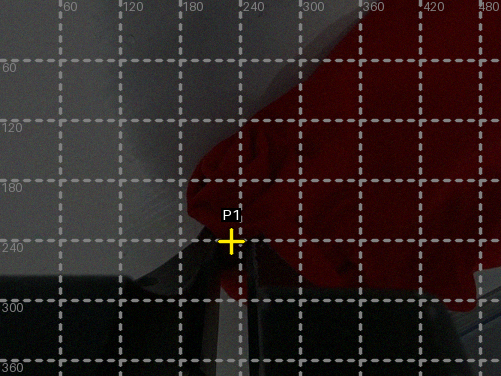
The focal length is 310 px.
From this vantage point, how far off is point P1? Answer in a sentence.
It's about 0.134 meters away.
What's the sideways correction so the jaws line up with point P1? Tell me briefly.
Best guess: 0.002 meters to the left.
